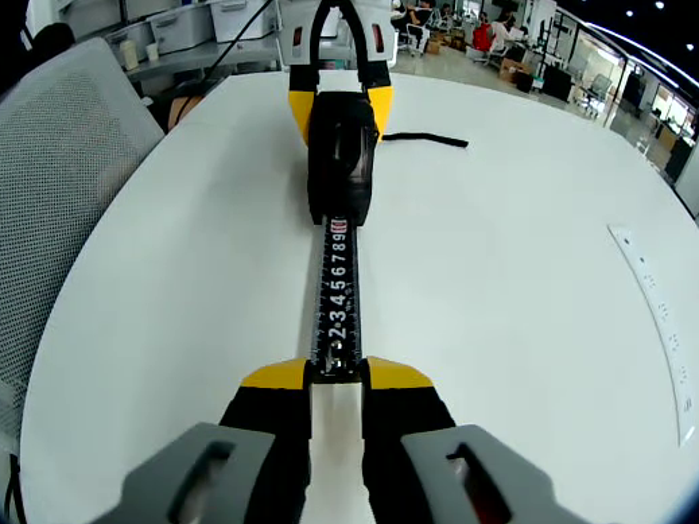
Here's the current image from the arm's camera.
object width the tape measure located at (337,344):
2.1 cm.
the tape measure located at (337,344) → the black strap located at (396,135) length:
25.5 cm.
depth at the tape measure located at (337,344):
12.3 cm.
